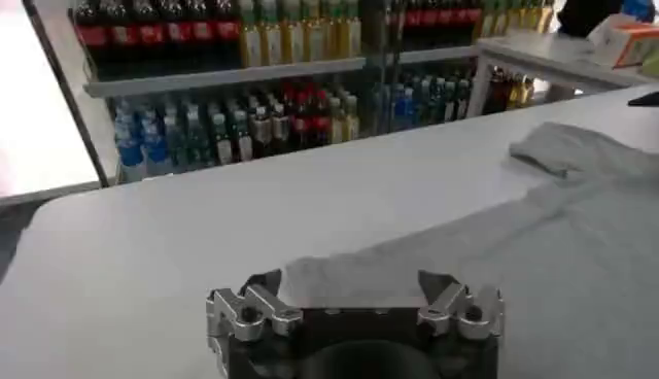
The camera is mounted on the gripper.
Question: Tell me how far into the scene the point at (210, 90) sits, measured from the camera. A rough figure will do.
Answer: Approximately 128 cm.

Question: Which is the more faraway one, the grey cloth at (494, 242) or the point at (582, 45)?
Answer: The point at (582, 45).

